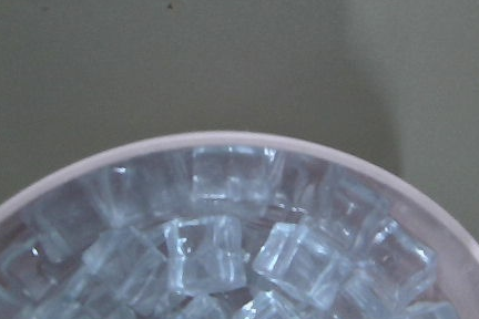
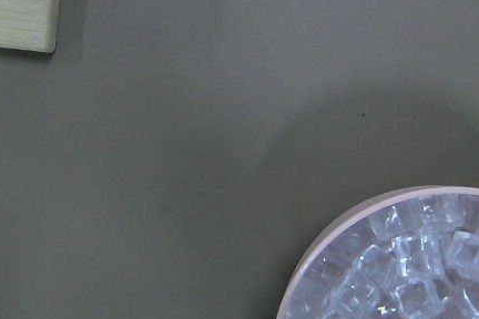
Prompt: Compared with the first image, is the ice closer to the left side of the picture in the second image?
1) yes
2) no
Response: 2) no

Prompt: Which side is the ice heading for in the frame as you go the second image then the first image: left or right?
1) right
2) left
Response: 2) left

